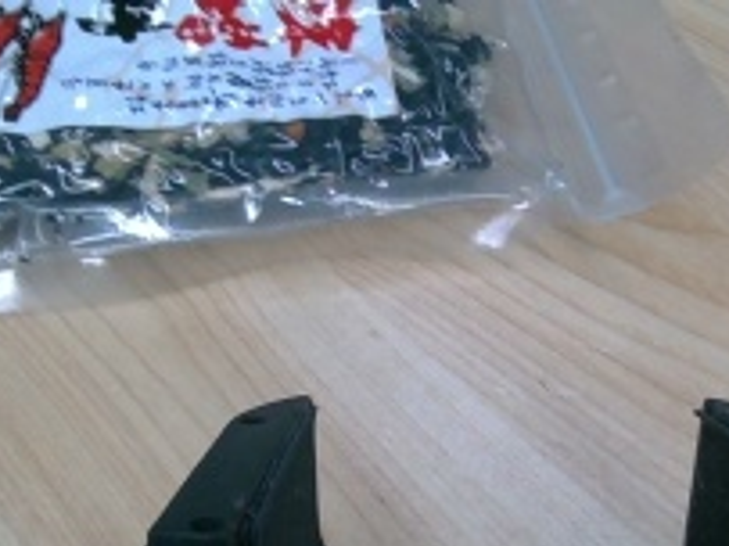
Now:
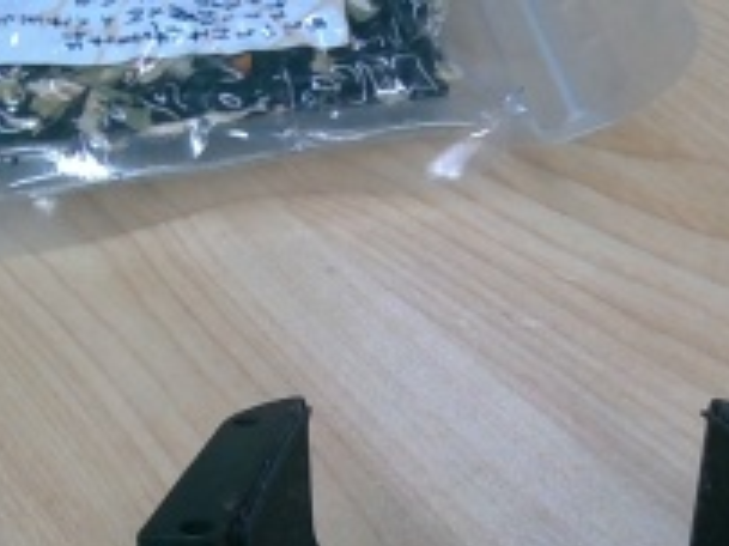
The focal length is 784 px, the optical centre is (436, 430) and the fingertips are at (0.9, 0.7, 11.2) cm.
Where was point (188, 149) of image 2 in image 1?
[243, 213]
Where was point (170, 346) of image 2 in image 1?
[221, 404]
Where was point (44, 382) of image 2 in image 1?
[102, 436]
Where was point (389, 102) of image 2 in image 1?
[434, 172]
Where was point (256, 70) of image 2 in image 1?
[309, 138]
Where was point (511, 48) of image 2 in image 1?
[551, 123]
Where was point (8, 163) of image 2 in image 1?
[73, 221]
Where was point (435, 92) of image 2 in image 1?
[478, 164]
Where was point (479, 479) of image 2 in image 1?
[514, 544]
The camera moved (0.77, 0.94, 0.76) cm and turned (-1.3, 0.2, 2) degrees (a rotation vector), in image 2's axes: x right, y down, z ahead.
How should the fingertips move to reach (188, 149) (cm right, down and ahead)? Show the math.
Same point in image 1: (243, 213)
Lens distortion: small
With the camera's turn undone = (243, 213) rotated by (1.3, -0.2, -2) degrees = (231, 201)
Parallax in y = 201 − 149 = 52 px
Pixels from centre = 201 − 430 = -229 px
Depth = (focal length × move down − pixels from centre × move ahead) / parallax = (784 × 0.94 − (-229) × 0.76) / 52 = (736.96 − (-174.04)) / 52 = 911 / 52 = 17.5 cm
Right of the camera = (x − centre x) × depth / focal length = (188 − 436) × 17.5 / 784 = -5.5 cm
Down from the camera = (y − centre y) × depth / focal length = (149 − 430) × 17.5 / 784 = -6.3 cm
From the fingertips = (right, down, depth) − fingertips = (-5.5, -6.3, 17.5) − (0.9, 0.7, 11.2) = (-6.4, -7.0, 6.3) cm
Would the fingertips close on that exact spot? no
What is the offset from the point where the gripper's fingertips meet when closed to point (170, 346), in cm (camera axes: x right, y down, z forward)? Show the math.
Same point in image 1: (221, 404)
Lens distortion: small
With the camera's turn undone = (221, 404) rotated by (1.3, -0.2, -2) degrees = (217, 394)
Parallax in y = 394 − 346 = 48 px
Pixels from centre = 394 − 430 = -36 px
Depth = (focal length × move down − pixels from centre × move ahead) / parallax = (784 × 0.94 − (-36) × 0.76) / 48 = (736.96 − (-27.36)) / 48 = 764.32 / 48 = 15.9 cm
Right of the camera = (x − centre x) × depth / focal length = (170 − 436) × 15.9 / 784 = -5.4 cm
Down from the camera = (y − centre y) × depth / focal length = (346 − 430) × 15.9 / 784 = -1.7 cm
From the fingertips = (right, down, depth) − fingertips = (-5.4, -1.7, 15.9) − (0.9, 0.7, 11.2) = (-6.3, -2.4, 4.7) cm
Would the fingertips close on that exact spot? no
